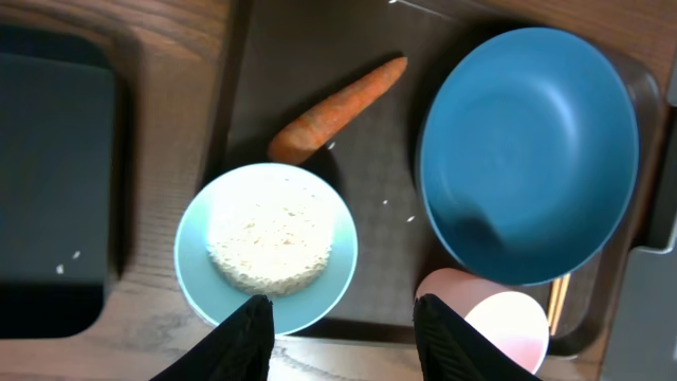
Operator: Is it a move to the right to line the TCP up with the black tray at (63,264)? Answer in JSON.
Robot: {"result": false}
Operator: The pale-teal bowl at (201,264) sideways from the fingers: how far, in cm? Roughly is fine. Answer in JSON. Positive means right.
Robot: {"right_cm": -10}
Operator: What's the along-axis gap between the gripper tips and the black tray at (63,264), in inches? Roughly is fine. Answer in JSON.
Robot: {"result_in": 5}
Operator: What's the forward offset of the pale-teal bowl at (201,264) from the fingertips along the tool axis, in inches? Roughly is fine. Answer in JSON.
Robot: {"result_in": 5}
